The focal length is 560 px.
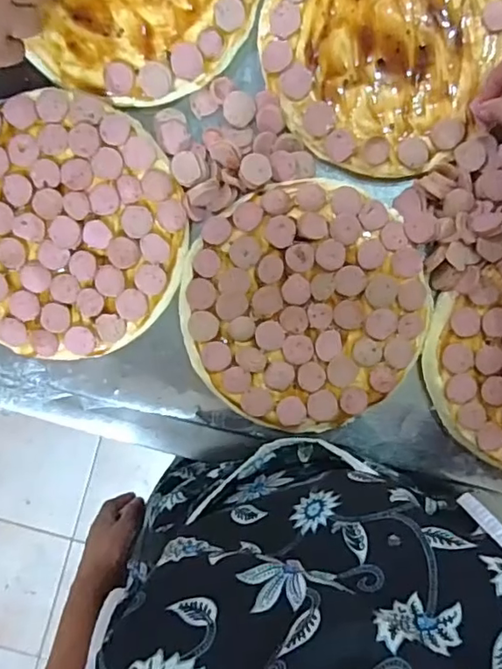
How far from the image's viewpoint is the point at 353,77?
1.449 ft

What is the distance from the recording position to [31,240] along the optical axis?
0.449m

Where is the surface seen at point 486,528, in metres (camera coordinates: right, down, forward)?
(0.123, 0.101, 0.286)

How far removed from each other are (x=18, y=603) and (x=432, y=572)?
1426 mm

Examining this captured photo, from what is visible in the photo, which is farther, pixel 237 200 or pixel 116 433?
pixel 116 433

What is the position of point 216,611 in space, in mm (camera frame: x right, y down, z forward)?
(-14, 119, 242)

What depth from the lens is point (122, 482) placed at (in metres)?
1.286

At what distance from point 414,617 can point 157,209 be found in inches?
13.17

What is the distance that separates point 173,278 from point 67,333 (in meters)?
0.096

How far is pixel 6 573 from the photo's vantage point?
1.391 m

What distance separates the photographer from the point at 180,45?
0.436m

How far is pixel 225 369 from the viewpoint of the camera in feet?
1.493

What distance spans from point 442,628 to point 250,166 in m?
0.339

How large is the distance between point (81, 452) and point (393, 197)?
1.081m

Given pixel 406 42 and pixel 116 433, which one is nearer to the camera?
pixel 406 42

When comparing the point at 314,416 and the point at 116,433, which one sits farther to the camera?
the point at 116,433

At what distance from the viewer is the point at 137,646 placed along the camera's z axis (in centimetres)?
23.4

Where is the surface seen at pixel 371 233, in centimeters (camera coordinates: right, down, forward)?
(9.8, -8.2, 44.9)

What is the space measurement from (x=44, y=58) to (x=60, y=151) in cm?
7.3

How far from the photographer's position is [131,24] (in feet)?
1.439

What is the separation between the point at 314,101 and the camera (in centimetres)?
44.4
